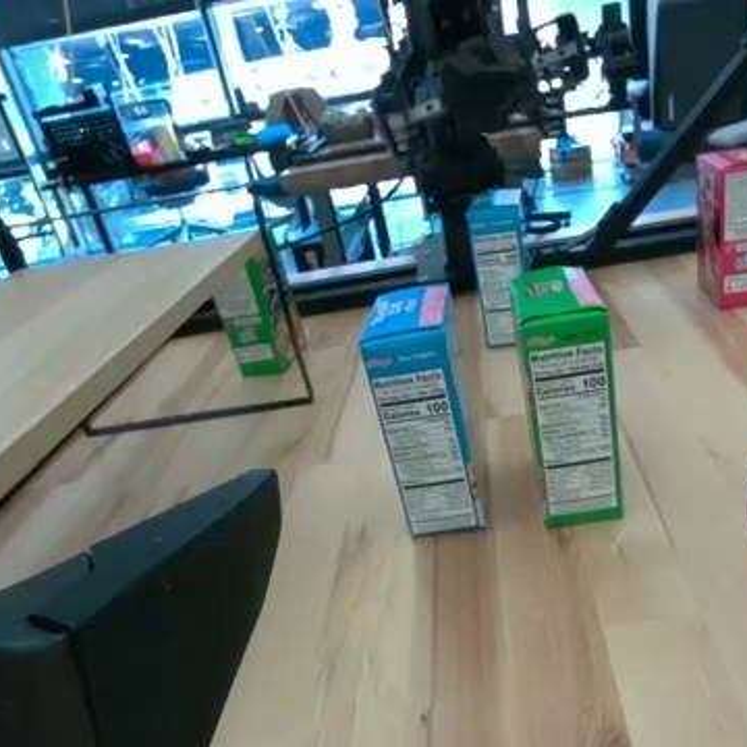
Sliding the camera sideways to centre the green box at (561, 318), which way should it move, left or right? Answer in JSON.
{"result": "right"}
Imagine arms parked at each side of the frame. Which arm, right or left, would need to stretch more to reach the green box at (561, 318)? Answer in JSON.
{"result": "left"}
